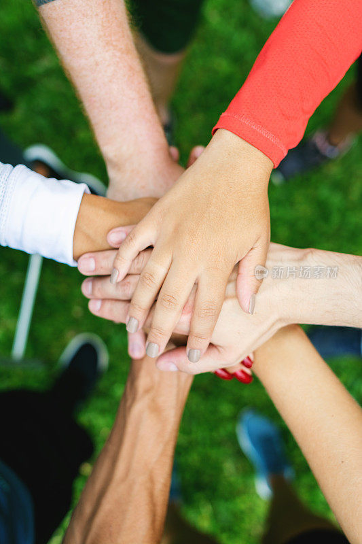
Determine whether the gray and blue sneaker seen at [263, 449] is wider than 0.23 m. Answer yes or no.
No.
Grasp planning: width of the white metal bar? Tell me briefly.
Roughly 0.03 m.
